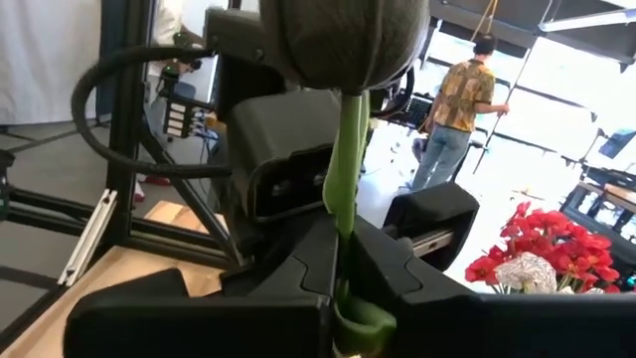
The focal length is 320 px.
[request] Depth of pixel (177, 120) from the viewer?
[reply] 180cm
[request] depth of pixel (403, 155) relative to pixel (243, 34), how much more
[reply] 379cm
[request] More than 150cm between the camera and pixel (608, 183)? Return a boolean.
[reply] true
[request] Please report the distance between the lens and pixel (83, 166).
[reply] 259cm
